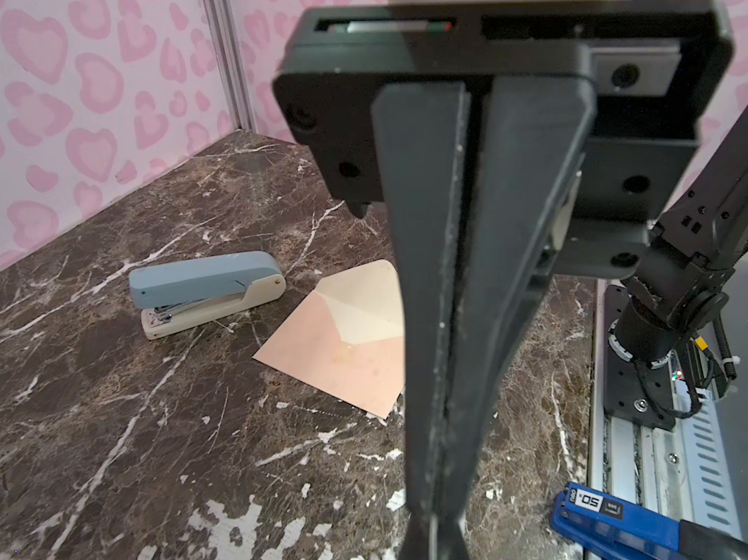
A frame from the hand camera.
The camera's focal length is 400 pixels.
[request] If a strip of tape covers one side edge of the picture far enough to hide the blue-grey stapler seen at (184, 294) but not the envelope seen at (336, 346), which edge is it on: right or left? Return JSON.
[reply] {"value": "left"}
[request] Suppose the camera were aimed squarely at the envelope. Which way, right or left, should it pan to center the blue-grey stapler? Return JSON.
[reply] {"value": "left"}
